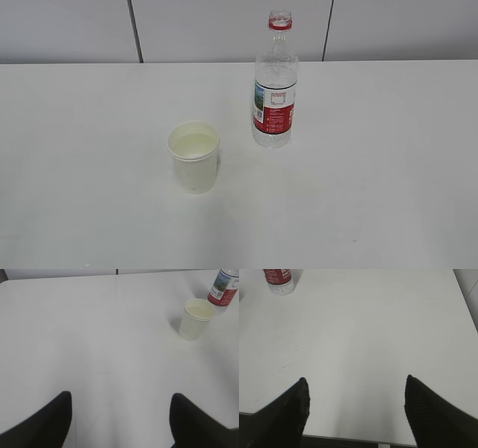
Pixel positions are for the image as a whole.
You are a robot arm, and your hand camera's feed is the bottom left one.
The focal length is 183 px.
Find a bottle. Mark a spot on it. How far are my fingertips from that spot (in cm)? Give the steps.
Where the fingertips would meet: at (123, 406), depth ≈ 12.0 cm
Bottle: at (225, 287), depth ≈ 44.9 cm
Ahead = object depth - fingertip depth = 44.9 - 12.0 = 32.9 cm
Right of the fingertips ≈ 25.4 cm
Down from the fingertips ≈ -19.2 cm
Distance = √(ahead² + right² + down²) = √(32.9² + 25.4² + (-19.2)²) = 45.8 cm
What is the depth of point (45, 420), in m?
0.083
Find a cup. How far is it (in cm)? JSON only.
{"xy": [197, 318], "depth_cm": 40.2}
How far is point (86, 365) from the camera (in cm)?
40.9
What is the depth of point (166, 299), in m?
0.585
